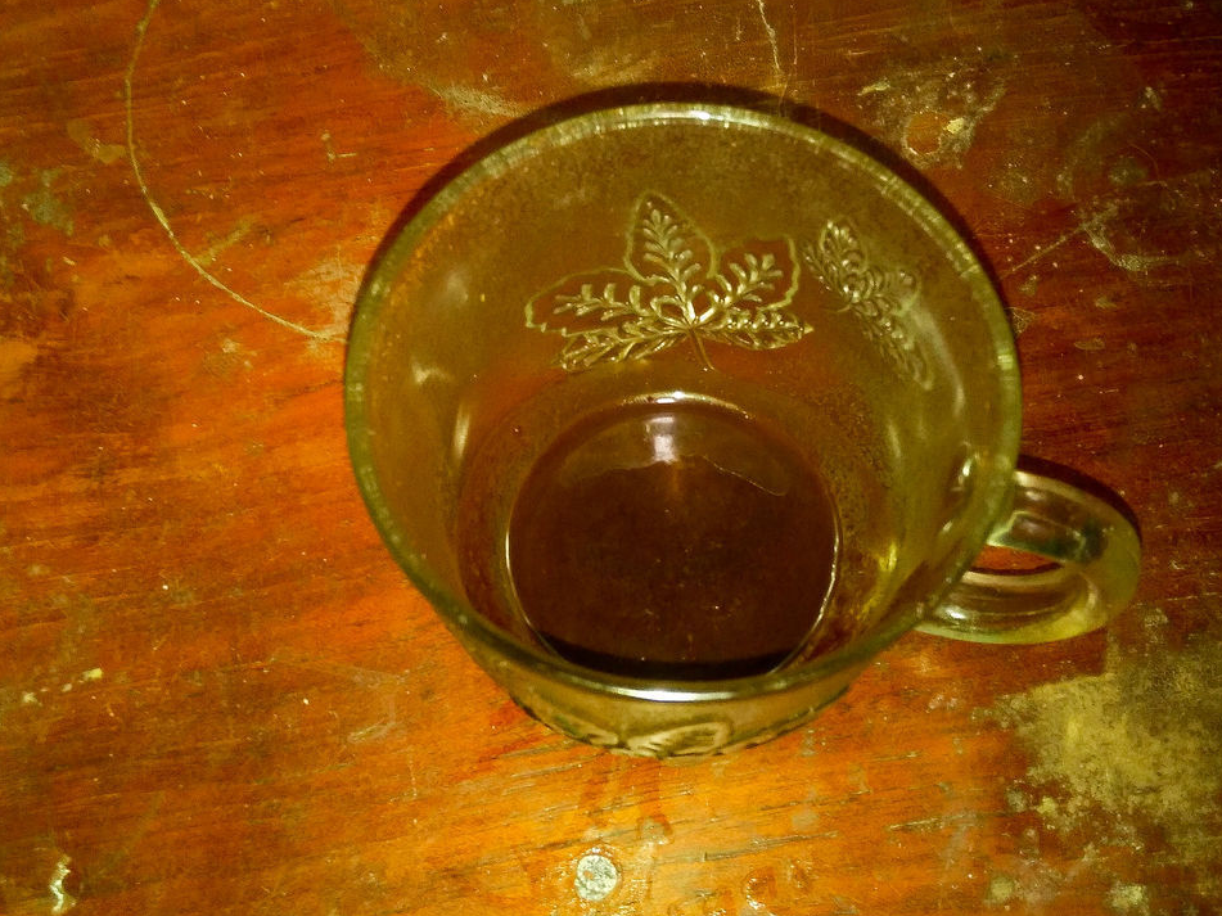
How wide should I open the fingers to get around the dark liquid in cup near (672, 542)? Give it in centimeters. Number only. 4.5
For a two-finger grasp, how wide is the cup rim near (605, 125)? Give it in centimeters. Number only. 8.2
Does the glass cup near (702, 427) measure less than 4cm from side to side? no
